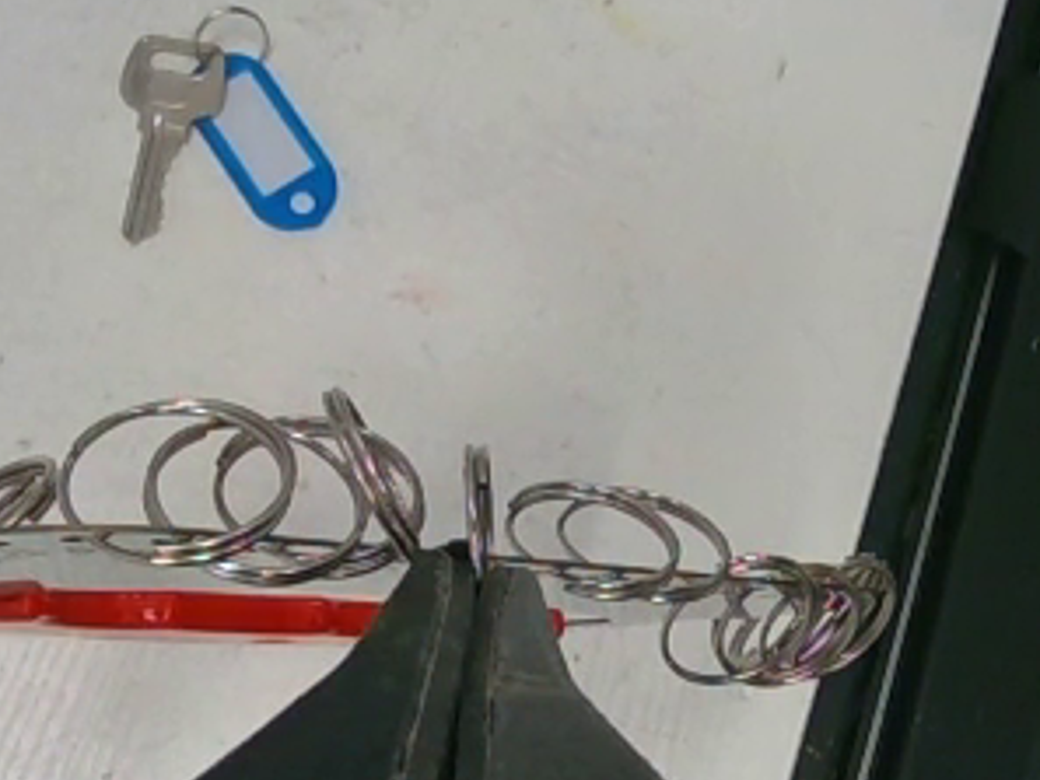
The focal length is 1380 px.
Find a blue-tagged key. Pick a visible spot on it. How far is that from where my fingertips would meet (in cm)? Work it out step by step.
Where the fingertips would meet: at (478, 594), depth ≈ 14.9 cm
Blue-tagged key: at (264, 141), depth ≈ 33.4 cm
Forward = object depth - fingertip depth = 33.4 - 14.9 = 18.5 cm
Right of the fingertips ≈ -5.8 cm
Down from the fingertips ≈ -8.8 cm
Straight-line distance = √(forward² + right² + down²) = √(18.5² + (-5.8)² + (-8.8)²) = 21.3 cm
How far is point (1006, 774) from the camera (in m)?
0.34
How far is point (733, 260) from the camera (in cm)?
35.5
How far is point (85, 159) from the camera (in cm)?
32.5
